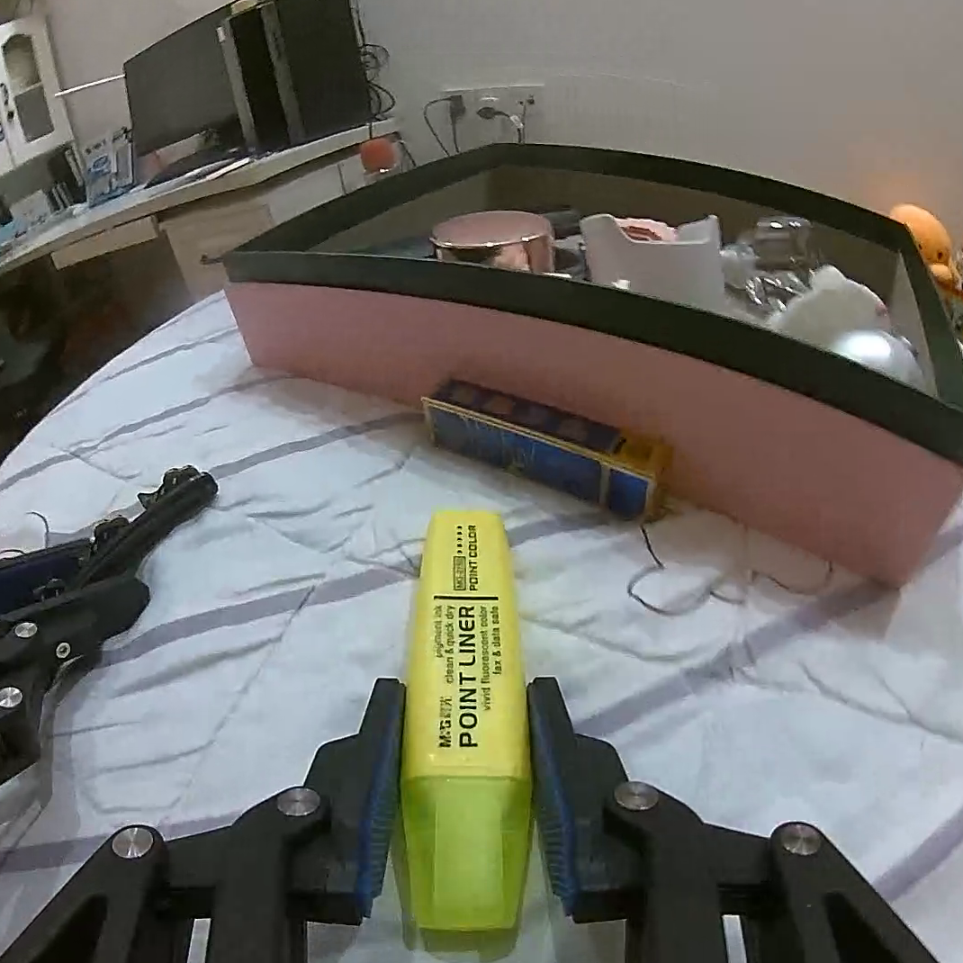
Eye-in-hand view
Query: Hey, how wide's the yellow highlighter? Use metres.
Result: 0.025 m
Query: Tell me the distance from the camera to the yellow highlighter. Use metres.
Result: 0.116 m
